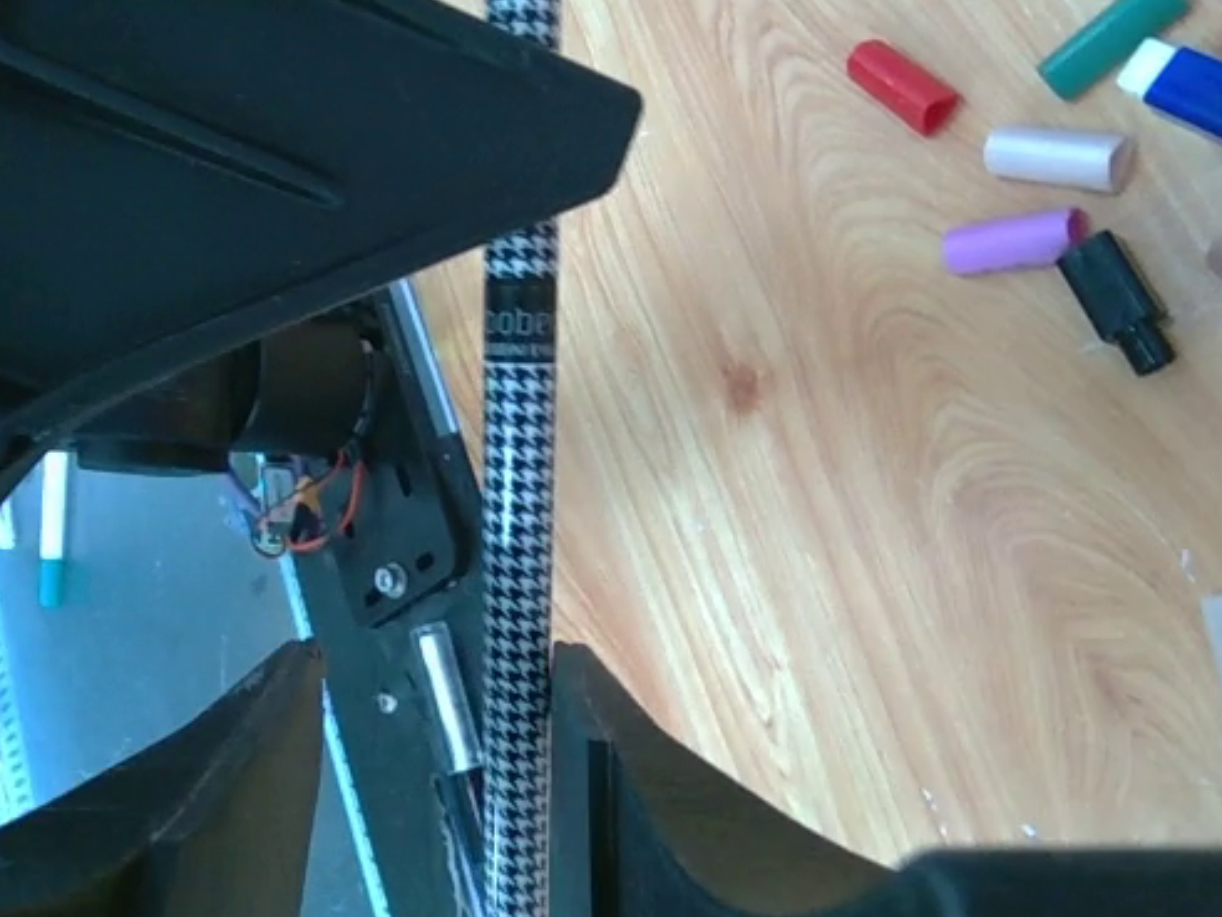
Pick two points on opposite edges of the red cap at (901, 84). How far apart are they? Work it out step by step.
True size ≈ 3.1 cm
Edges: (855, 50), (947, 119)
Size in the image = √((947 - 855)² + (119 - 50)²) = 115 px
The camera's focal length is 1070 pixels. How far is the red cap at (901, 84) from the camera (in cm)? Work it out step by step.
Distance = focal length · true size / size in the image = 1070 · 3.1 / 115 = 28.8 cm
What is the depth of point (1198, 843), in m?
0.247
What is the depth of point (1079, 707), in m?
0.257
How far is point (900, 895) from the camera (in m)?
0.035
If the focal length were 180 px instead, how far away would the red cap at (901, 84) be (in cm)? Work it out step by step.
Distance = focal length · true size / size in the image = 180 · 3.1 / 115 = 4.9 cm
